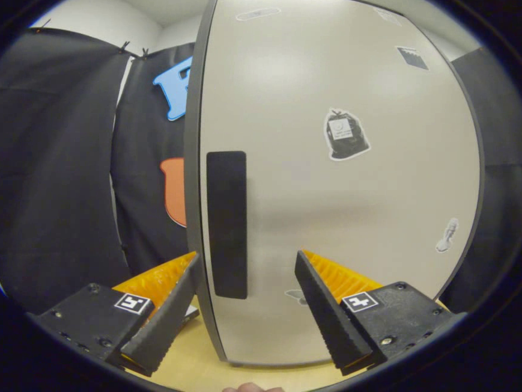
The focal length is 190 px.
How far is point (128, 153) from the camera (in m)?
0.75
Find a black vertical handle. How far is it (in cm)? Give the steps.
Location: (226, 224)
Edges: (208, 225), (247, 224)
Size in pixels = sqrt((247 - 208)^2 + (225 - 224)^2) = 39 px
Actual size ≈ 3.3 cm
Distance from the camera = focal length * actual size / size in pixels = 190 * 3.3 / 39 = 16.1 cm
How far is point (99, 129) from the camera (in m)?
0.67
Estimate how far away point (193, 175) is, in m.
0.18
